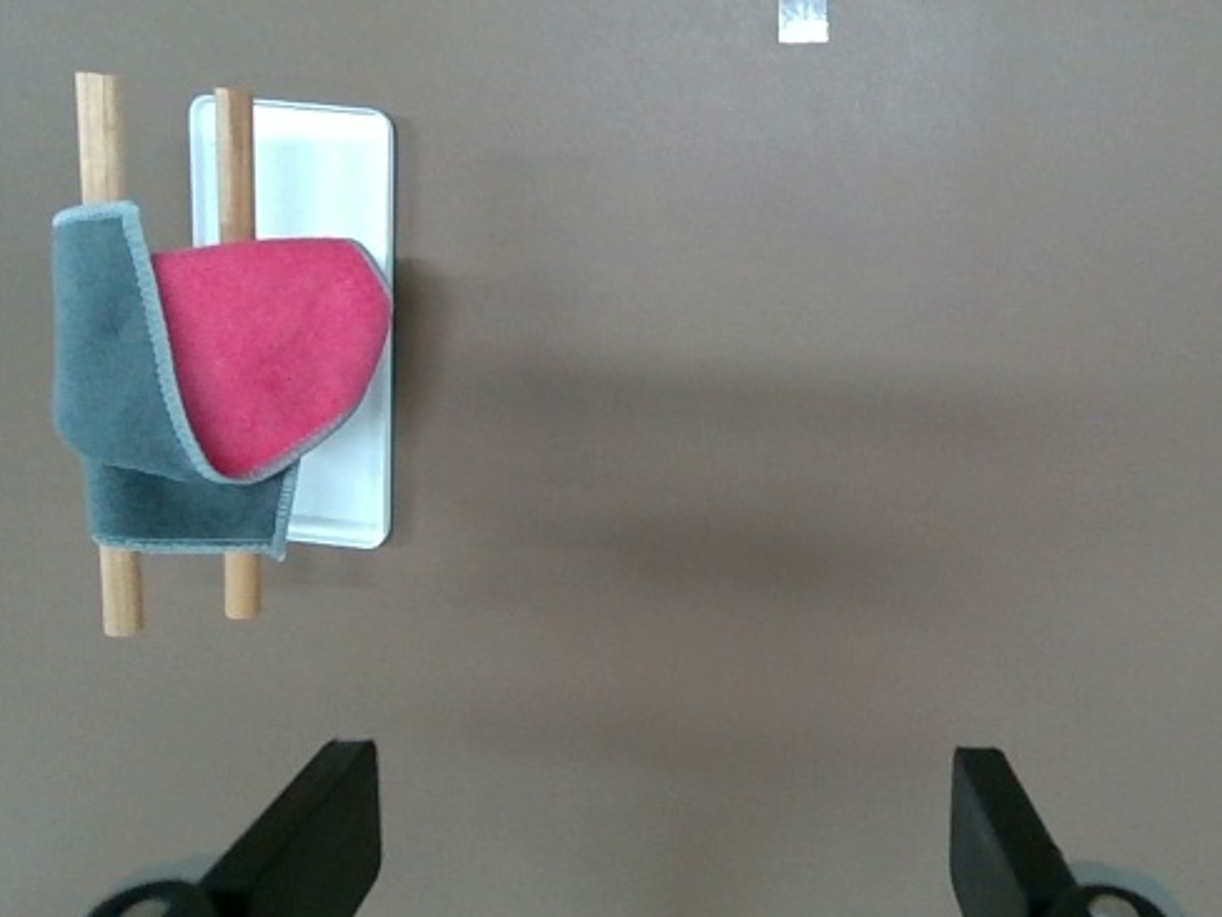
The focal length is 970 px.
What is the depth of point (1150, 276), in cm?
50.5
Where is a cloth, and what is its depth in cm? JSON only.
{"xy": [209, 362], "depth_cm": 40.9}
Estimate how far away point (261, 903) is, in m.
0.11
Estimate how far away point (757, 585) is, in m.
0.55
